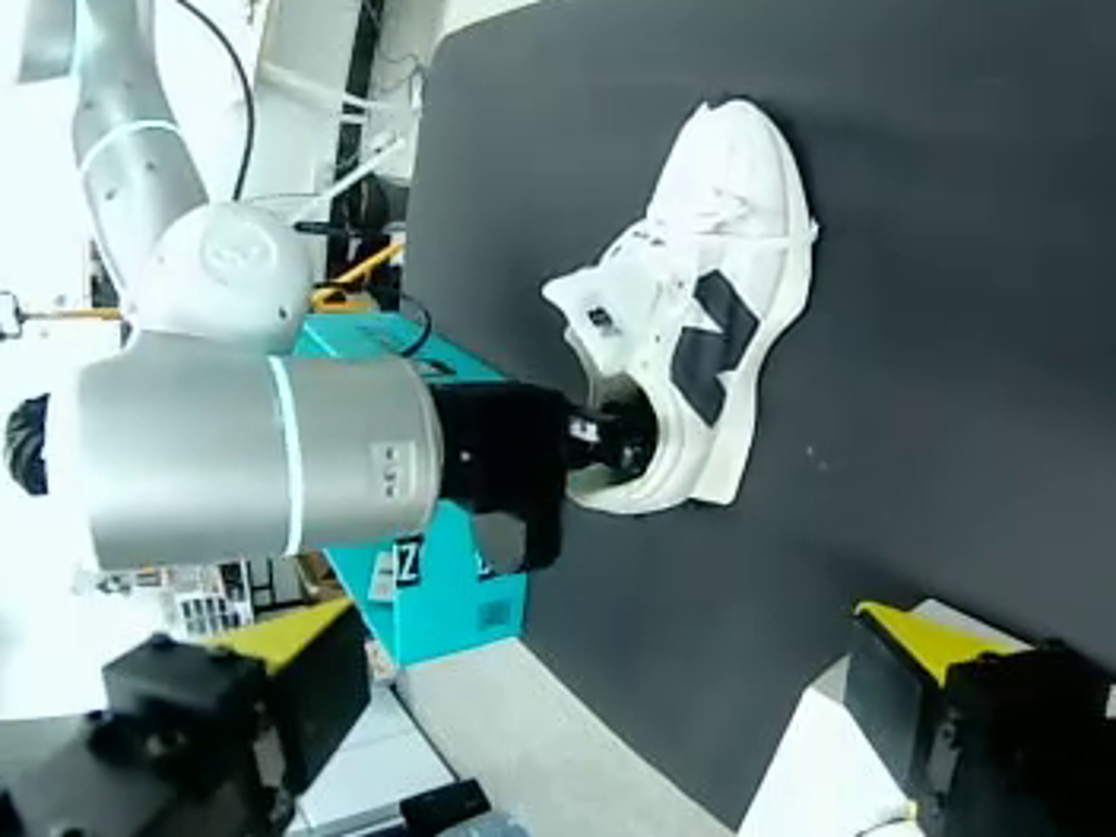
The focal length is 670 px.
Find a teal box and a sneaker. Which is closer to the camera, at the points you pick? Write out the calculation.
Teal box: pixel (426, 594), depth ≈ 62.4 cm
Sneaker: pixel (680, 318), depth ≈ 40.3 cm
Compare the depths: 40.3 < 62.4
Answer: sneaker
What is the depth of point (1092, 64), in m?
0.257
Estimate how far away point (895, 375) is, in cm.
37.5
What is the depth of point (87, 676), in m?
2.601
